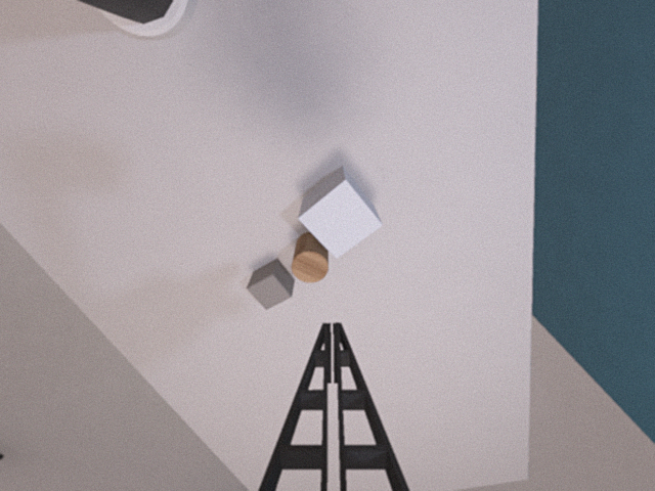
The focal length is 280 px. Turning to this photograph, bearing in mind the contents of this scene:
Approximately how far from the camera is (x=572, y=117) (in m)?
0.60

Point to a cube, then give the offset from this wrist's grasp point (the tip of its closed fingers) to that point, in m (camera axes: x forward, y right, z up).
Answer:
[271,284], offset (0.190, -0.070, -0.003)

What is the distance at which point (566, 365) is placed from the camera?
1.48 m

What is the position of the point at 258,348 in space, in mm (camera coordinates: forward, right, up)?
(444, -109, -162)

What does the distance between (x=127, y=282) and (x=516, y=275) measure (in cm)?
53.1

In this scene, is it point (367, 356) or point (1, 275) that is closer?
point (367, 356)

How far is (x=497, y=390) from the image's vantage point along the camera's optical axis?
0.49m

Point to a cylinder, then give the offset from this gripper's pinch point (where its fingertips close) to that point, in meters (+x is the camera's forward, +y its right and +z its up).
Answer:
[310, 259], offset (0.159, -0.021, 0.029)

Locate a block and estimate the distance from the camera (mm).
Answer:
(339, 213), 275 mm

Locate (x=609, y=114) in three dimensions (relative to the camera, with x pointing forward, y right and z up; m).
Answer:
(0.520, 0.521, 0.243)

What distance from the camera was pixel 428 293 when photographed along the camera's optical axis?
1.296ft

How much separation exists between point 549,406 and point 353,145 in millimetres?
2108

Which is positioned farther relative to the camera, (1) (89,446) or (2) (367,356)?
(1) (89,446)

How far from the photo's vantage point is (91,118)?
29.1cm

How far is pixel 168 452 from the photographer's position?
1.85 m

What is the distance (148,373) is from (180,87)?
0.45 meters

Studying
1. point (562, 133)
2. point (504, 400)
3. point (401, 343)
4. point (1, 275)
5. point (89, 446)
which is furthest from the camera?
point (89, 446)

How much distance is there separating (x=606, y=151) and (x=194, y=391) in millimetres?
891

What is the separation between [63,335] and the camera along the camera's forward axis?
136.7 centimetres

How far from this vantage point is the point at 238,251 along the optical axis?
363mm
